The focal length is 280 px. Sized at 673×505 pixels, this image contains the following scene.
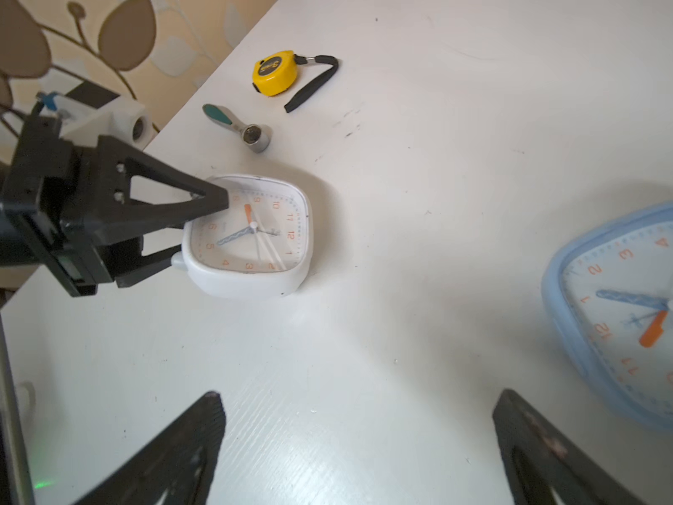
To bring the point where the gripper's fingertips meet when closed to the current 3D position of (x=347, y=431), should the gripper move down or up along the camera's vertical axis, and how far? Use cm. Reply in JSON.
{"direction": "down", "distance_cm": 6.2}

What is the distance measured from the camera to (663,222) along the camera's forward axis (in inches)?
5.32

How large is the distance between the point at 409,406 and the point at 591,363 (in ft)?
0.330

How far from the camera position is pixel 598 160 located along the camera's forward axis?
0.193 metres

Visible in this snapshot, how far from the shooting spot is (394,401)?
18.6cm

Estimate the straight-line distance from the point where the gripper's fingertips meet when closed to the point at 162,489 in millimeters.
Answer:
54

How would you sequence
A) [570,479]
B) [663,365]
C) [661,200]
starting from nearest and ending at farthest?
[570,479] → [663,365] → [661,200]

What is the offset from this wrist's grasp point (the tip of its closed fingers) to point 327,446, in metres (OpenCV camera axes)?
(-0.012, 0.072, 0.096)

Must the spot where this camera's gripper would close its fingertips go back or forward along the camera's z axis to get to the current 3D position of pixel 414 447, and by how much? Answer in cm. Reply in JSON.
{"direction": "forward", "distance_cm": 7.6}

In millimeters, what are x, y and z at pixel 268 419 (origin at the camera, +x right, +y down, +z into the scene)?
(-49, 115, 214)

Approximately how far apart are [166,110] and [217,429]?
56.7cm

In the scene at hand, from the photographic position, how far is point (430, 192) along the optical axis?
23.4 centimetres

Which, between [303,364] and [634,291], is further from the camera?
[303,364]

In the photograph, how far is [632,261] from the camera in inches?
5.41

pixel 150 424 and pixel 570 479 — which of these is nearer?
pixel 570 479

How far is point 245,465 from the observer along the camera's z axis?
209 millimetres

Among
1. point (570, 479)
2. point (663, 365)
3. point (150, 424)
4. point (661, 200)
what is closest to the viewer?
point (570, 479)

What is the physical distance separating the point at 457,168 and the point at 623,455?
195 millimetres

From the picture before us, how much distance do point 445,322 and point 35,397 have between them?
17.09 inches

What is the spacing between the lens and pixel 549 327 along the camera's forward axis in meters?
0.167

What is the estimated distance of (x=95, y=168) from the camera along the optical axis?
0.182 metres

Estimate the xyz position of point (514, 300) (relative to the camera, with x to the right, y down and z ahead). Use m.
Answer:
(0.118, 0.030, 0.180)

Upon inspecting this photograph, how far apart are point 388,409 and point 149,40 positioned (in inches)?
23.13

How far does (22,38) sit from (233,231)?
42.3 cm

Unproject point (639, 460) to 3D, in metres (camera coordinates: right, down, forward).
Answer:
(0.151, 0.097, 0.133)

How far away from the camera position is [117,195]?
0.186m

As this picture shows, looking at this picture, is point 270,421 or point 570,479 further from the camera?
point 270,421
